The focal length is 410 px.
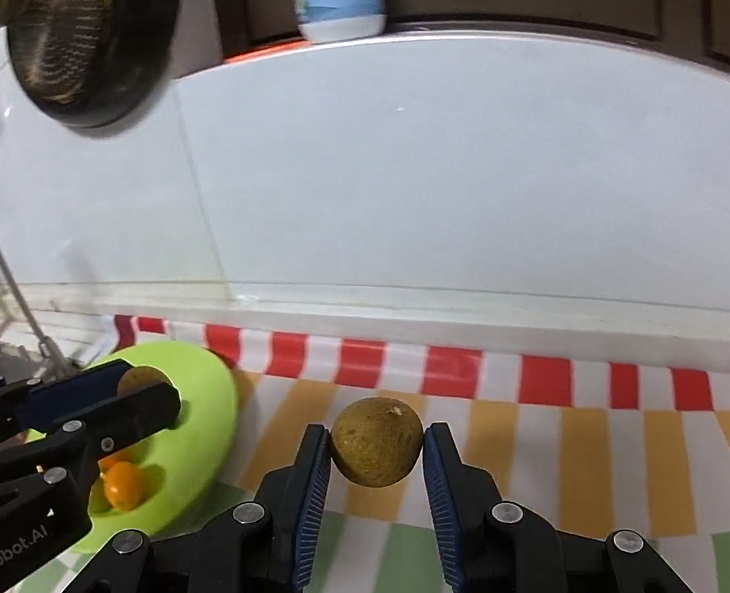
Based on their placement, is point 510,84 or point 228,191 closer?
point 510,84

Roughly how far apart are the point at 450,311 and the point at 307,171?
5.87 inches

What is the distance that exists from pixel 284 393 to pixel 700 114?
0.370m

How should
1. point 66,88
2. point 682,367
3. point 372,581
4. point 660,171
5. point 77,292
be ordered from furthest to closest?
point 77,292
point 682,367
point 66,88
point 660,171
point 372,581

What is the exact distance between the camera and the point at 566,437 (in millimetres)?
248

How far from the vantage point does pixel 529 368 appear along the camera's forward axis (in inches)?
11.53

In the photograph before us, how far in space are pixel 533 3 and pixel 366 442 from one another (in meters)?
0.311

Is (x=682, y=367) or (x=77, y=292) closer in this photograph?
(x=682, y=367)

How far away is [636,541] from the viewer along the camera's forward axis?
0.190ft

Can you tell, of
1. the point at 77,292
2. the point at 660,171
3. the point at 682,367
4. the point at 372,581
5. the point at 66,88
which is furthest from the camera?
the point at 77,292

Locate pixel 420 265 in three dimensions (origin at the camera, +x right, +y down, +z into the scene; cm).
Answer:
(4.1, -2.3, 30.2)

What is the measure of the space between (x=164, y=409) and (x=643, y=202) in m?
0.300

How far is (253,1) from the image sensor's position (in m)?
0.271

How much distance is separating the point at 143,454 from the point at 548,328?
12.76 inches

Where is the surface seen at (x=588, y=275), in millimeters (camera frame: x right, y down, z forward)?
(163, -17, 269)

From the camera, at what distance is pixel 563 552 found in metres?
0.064

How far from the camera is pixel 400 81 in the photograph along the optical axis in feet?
0.758

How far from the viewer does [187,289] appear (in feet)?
1.228

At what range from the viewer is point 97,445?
11.0 centimetres

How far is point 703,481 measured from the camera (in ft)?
0.617

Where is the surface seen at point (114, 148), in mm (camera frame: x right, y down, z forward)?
(-224, -136, 303)

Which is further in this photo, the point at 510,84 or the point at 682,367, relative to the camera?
the point at 682,367

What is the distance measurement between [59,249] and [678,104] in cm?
61.2
